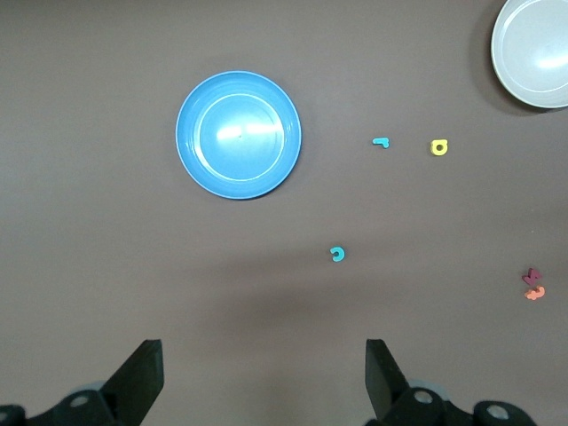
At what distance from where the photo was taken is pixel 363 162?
56.4cm

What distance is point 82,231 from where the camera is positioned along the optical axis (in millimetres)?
581

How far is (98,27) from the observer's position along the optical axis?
53.7cm

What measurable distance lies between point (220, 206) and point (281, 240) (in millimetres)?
118

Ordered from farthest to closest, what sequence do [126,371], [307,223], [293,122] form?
[307,223]
[293,122]
[126,371]

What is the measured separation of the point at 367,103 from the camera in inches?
21.69

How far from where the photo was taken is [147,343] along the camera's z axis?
0.146 m

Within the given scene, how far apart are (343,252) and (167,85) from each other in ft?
1.297

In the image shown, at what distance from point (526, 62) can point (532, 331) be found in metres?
0.453

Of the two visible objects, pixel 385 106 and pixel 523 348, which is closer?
pixel 385 106

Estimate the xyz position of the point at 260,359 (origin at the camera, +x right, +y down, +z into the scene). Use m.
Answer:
(-0.047, 0.255, 0.611)

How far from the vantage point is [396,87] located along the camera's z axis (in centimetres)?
54.7

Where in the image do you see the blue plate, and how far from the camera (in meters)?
[238,133], 0.552 meters

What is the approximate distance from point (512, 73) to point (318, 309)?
1.626 feet

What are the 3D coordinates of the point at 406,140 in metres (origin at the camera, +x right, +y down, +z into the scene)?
(0.194, -0.124, 0.559)

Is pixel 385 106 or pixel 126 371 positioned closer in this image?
pixel 126 371

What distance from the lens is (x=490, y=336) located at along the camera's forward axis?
60.3 centimetres

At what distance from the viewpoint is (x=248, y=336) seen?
1.986ft
